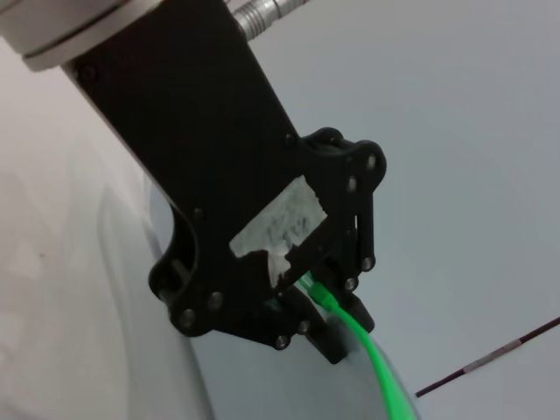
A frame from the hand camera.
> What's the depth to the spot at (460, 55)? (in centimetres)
39.6
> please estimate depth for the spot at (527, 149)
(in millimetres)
372
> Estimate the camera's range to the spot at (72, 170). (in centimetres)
37.9
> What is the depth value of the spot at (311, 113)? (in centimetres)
47.1
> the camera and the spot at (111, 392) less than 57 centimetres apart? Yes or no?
Yes
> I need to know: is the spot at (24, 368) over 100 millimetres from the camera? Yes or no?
Yes
